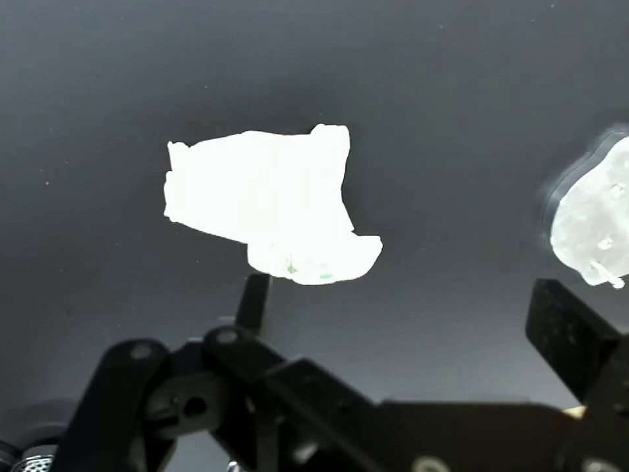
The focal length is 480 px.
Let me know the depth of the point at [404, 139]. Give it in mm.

491 mm

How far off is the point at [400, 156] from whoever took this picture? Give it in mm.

499 mm

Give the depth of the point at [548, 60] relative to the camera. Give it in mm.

479 mm

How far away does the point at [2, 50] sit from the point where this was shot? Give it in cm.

39.2 cm

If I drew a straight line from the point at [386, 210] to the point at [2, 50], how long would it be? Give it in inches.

14.9 in

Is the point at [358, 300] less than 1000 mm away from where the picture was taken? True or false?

True

